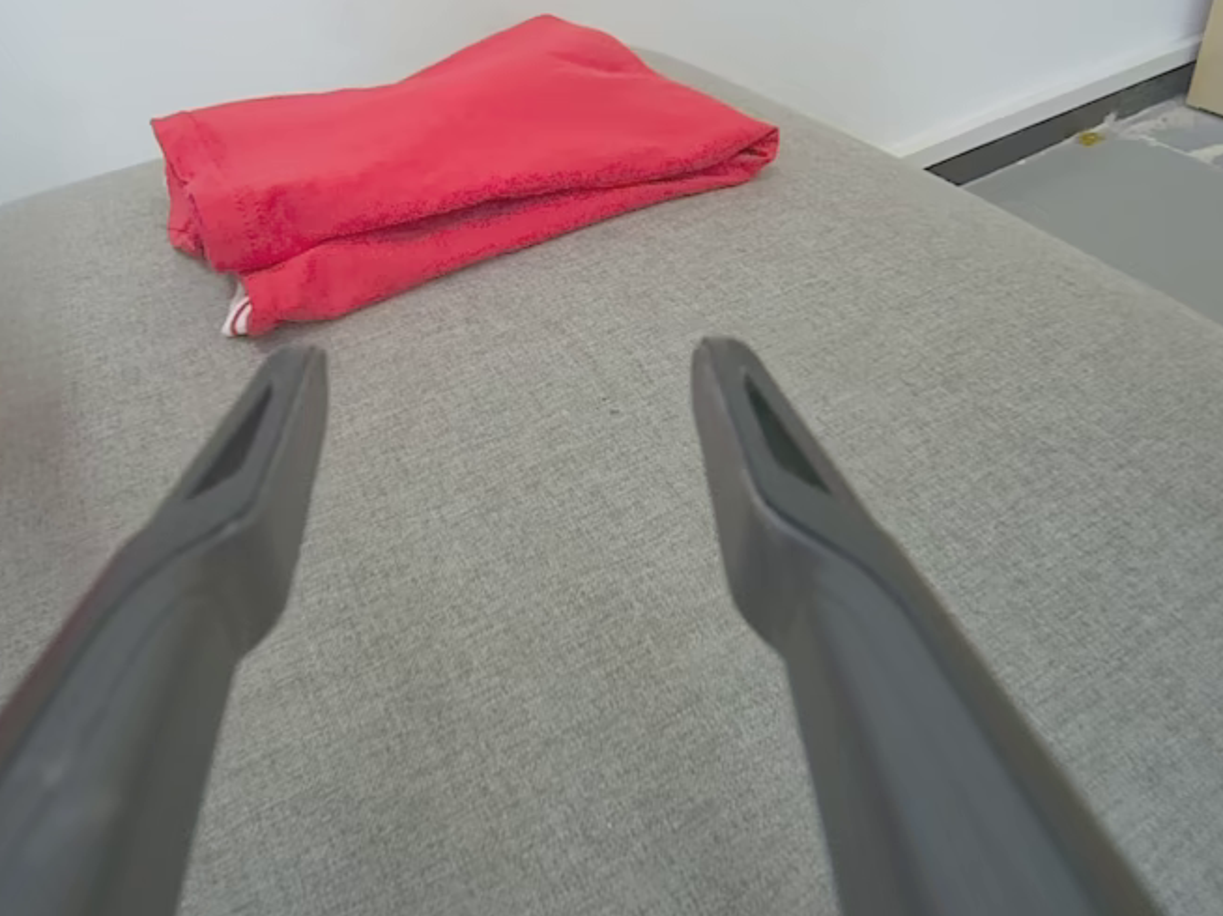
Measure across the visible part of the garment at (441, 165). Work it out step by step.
Actual size ≈ 21.6 cm
Endpoints: (171, 237), (707, 95)
Size in pixels = √((707 − 171)² + (237 − 95)²) = 554 px
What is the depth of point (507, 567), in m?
0.214
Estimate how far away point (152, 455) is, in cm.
25.1
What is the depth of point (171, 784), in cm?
6.7
